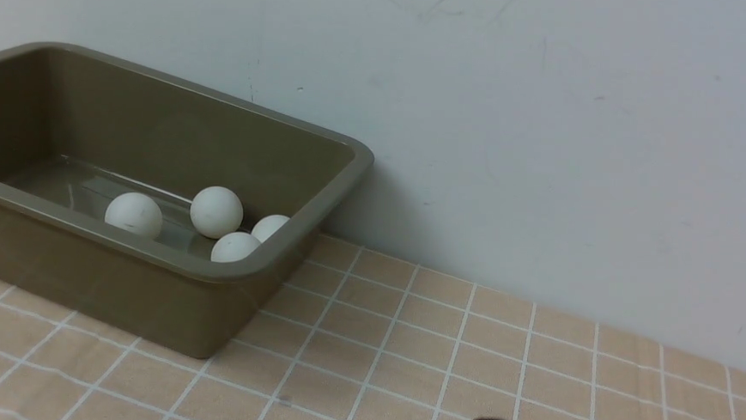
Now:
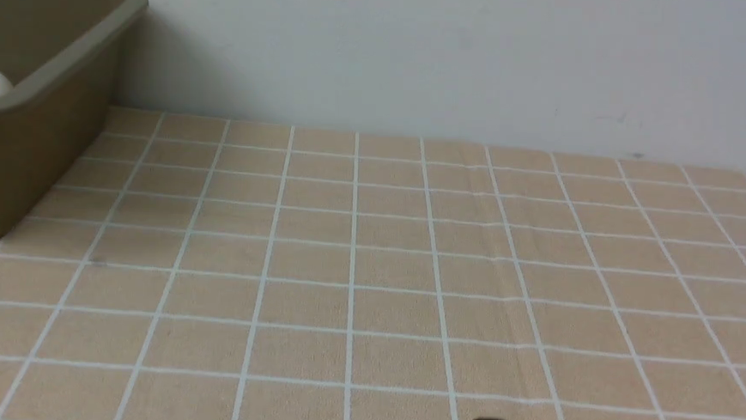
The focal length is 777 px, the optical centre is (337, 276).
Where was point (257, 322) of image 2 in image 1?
out of view
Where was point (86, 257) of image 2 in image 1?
[275, 393]
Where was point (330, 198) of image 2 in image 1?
[499, 375]
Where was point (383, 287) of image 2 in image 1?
out of view
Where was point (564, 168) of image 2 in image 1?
[738, 389]
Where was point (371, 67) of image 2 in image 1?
[563, 249]
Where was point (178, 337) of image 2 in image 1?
out of view
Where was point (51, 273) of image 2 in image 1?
[244, 404]
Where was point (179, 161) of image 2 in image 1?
[368, 304]
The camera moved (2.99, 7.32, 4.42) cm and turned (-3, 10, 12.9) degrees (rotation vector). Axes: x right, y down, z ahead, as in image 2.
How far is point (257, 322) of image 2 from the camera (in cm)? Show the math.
Match in image 1: out of view, so can't triangulate
Depth by eye ~ 38.6 cm
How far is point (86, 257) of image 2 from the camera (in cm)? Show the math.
Match in image 1: (275, 393)
Lens distortion: small
Corrected for the turn = (275, 393) rotated by (3, -10, -12.9) degrees = (161, 381)
Parallax in y = 381 - 257 = 124 px
Pixels from centre = 381 - 276 = 105 px
Depth = (focal length * move down - pixels from centre * move ahead) / parallax = (777 * 7.32 - 105 * 4.42) / 124 = (5687.64 - 464.1) / 124 = 5223.54 / 124 = 42.1 cm
